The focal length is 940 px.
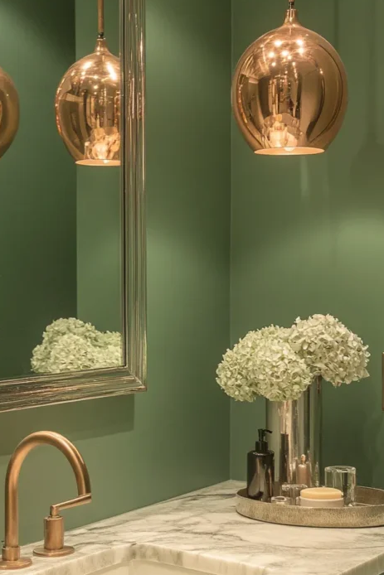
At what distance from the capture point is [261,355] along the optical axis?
2.00m

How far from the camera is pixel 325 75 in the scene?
69.6 inches

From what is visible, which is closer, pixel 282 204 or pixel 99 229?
pixel 99 229

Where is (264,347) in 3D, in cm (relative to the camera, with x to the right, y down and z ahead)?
(16, 13, 202)

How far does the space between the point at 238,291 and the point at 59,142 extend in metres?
0.75

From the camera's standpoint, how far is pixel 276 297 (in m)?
2.36

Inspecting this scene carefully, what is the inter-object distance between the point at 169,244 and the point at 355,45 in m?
0.65

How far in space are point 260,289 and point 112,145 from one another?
0.60 meters

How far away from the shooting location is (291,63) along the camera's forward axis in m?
1.76

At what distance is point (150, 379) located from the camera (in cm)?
214

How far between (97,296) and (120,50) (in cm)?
54

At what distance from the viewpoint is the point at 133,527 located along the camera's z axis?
6.30ft

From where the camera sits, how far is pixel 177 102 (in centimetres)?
224

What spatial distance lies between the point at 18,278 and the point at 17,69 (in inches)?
15.6

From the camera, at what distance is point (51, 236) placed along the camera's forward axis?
1.82 m

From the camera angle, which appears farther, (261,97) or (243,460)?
(243,460)

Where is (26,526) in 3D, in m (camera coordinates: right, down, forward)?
(-0.32, 0.46, 1.80)

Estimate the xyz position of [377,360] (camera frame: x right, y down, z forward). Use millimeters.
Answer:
(433, 171, 2195)

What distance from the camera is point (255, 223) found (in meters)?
2.40

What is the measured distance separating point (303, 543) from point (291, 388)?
0.34m
